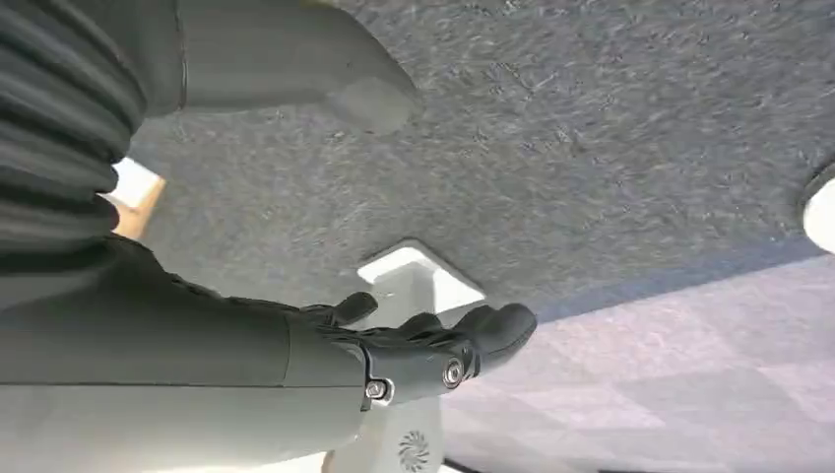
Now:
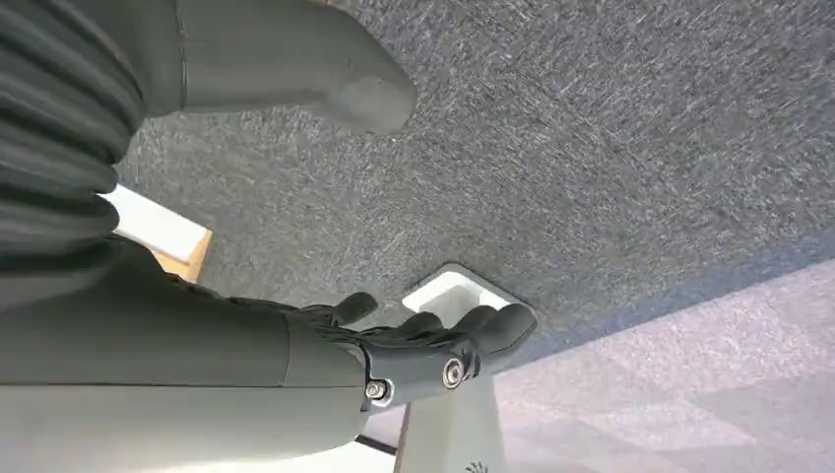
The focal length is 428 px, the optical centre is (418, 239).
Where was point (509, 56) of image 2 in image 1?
[491, 43]
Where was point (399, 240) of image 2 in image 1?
[361, 211]
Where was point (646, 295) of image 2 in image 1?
[589, 288]
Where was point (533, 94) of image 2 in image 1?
[510, 84]
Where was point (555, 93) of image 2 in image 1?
[531, 86]
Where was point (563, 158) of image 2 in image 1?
[530, 150]
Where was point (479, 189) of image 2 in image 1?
[445, 170]
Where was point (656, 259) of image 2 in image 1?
[602, 256]
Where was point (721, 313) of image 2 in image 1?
[652, 311]
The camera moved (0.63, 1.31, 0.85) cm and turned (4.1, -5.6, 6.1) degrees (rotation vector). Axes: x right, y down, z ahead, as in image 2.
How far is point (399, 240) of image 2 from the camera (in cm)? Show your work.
In image 1: (361, 211)
Lens distortion: small
Corrected for the turn = (361, 211) rotated by (-4.1, 5.6, -6.1) degrees = (402, 246)
Shift in y = 246 - 240 = 6 px, too small to triangulate
Depth by eye ≈ 103.1 cm
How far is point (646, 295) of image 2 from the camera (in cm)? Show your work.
In image 1: (589, 288)
Lens distortion: small
Corrected for the turn = (589, 288) rotated by (-4.1, 5.6, -6.1) degrees = (648, 300)
Shift in y = 300 - 295 = 5 px, too small to triangulate
Depth by eye ≈ 106.1 cm
